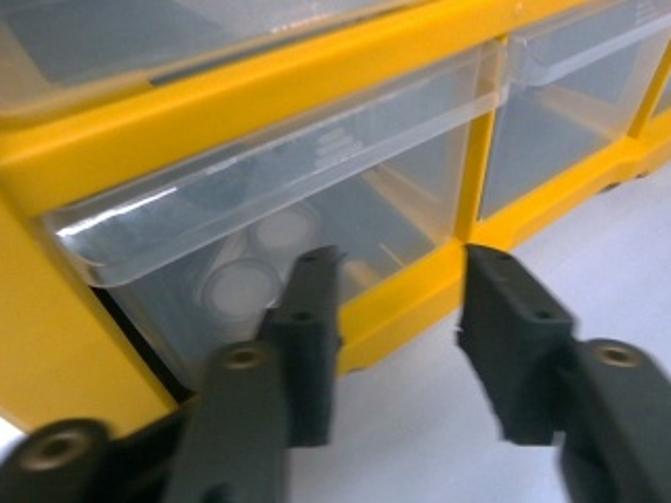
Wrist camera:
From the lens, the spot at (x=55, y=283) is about 8.2 centimeters away.
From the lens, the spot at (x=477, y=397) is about 16.0 centimeters away.
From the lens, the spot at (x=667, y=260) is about 19.5 centimeters away.
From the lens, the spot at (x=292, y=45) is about 9.2 centimeters away.
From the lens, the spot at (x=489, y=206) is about 18.3 centimeters away.
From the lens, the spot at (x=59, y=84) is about 7.5 centimeters away.
